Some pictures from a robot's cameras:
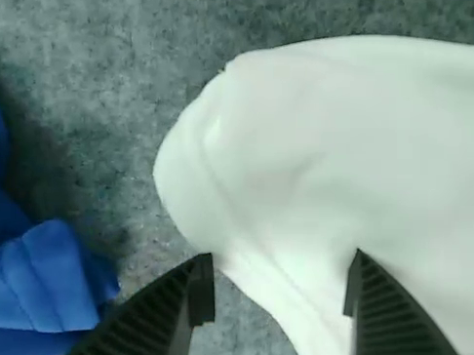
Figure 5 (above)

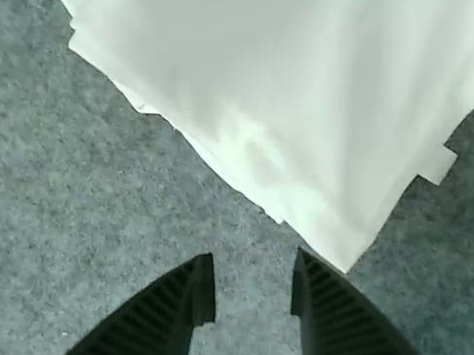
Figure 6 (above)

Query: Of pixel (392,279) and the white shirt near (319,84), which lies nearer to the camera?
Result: the white shirt near (319,84)
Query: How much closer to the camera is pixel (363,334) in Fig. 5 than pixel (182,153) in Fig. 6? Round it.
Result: 10 centimetres
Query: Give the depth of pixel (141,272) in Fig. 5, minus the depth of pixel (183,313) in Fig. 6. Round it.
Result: 6 centimetres
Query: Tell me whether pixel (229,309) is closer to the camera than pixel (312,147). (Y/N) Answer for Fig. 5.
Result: N
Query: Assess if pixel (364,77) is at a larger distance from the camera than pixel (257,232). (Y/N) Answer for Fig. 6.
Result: N
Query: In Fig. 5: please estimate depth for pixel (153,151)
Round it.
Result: ~15 centimetres
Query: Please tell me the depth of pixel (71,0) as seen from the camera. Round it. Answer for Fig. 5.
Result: ~13 centimetres
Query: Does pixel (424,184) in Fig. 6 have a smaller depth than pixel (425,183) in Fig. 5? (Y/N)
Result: N
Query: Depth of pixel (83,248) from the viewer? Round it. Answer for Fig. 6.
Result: ~21 centimetres
